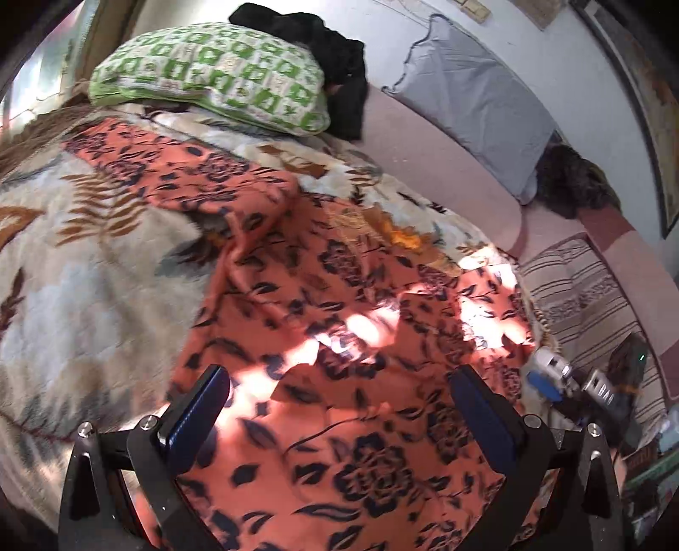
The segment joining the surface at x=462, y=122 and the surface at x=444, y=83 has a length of 13.1 centimeters.
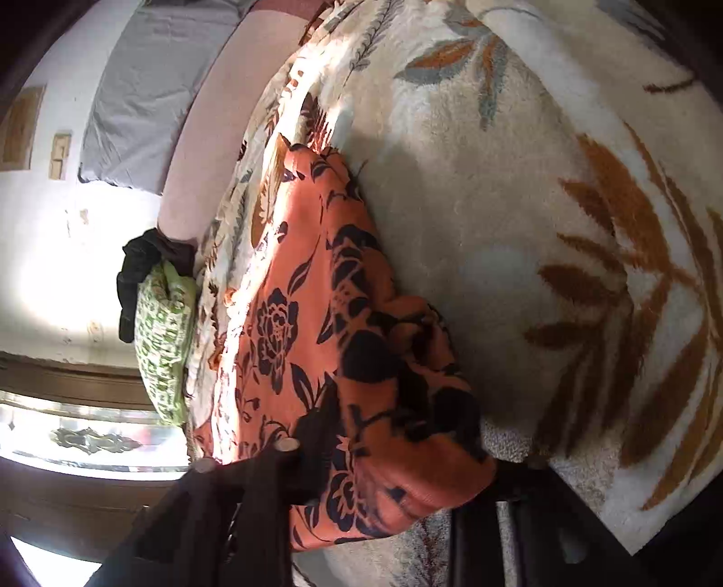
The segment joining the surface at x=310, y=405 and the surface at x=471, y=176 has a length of 13.7 centimeters.
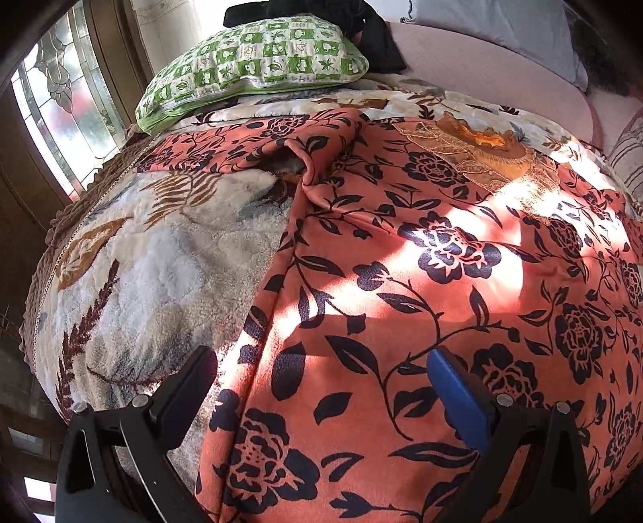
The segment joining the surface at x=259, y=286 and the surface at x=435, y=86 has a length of 57.4 centimeters.
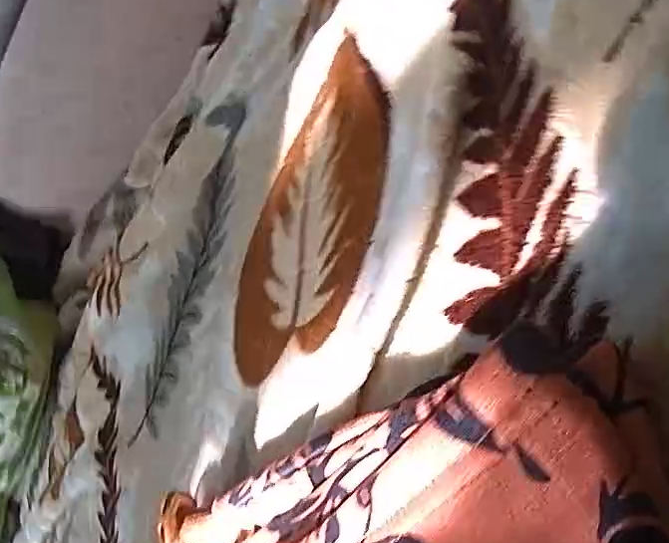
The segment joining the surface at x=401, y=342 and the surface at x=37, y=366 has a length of 49.8 centimeters.
